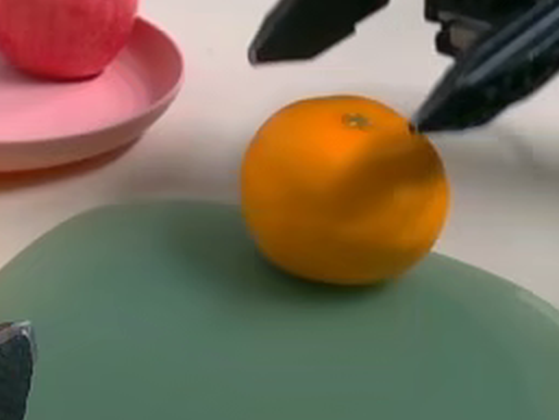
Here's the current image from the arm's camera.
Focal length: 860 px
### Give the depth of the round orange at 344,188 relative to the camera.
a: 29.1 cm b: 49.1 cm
a

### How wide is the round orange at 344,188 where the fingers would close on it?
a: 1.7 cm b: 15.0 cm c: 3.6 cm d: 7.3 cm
d

